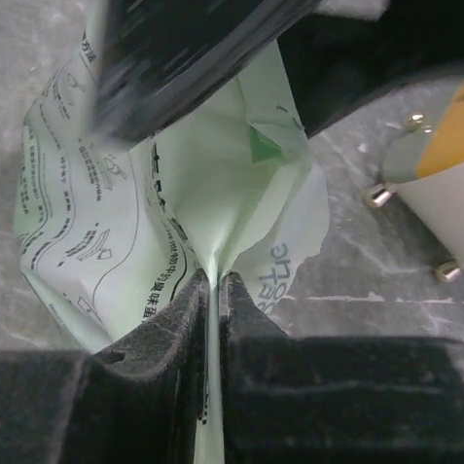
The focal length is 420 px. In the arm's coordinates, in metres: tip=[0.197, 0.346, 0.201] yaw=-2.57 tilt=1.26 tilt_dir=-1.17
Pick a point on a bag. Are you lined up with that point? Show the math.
Bag: pixel (204, 198)
Where the gripper would land if lowered straight down: (105, 333)
Offset right in the picture ≈ -0.009 m (measured parallel to the ground, though from here the point appears right of the landing spot)
Offset up in the picture ≈ 0.027 m
Picture right, in the arm's axes = (cos(yaw), sin(yaw)) = (cos(-2.57), sin(-2.57)) = (-0.841, -0.541)
Picture up, in the arm's axes = (-sin(yaw), cos(yaw)) = (0.541, -0.841)
Move = offset right × picture right + offset up × picture up = -0.009 × (-0.841, -0.541) + 0.027 × (0.541, -0.841) = (0.022, -0.018) m
New position = tip + move = (0.197, 0.346) + (0.022, -0.018) = (0.219, 0.328) m
Length of the move = √(0.022² + (-0.018)²) = 0.028 m
Lined up (within 0.02 m)? 0.028 ≥ 0.02, so no
